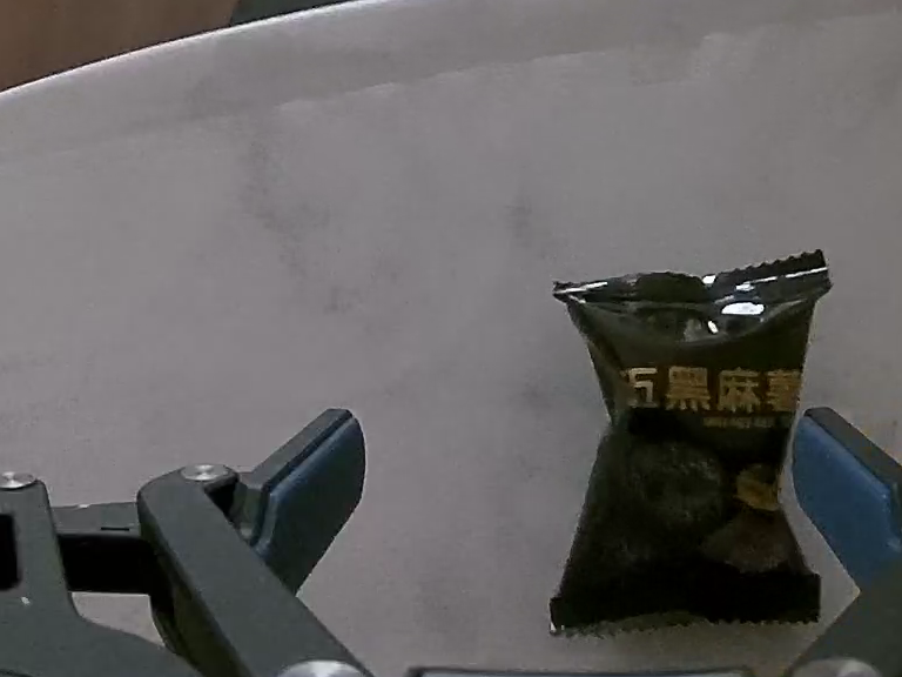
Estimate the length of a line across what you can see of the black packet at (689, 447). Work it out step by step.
Real size ≈ 7.0 cm
Endpoints: (687, 617), (692, 276)
Size in pixels = √((692 − 687)² + (617 − 276)²) = 341 px
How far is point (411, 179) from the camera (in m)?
0.22
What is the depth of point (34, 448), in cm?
19.5
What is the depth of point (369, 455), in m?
0.19
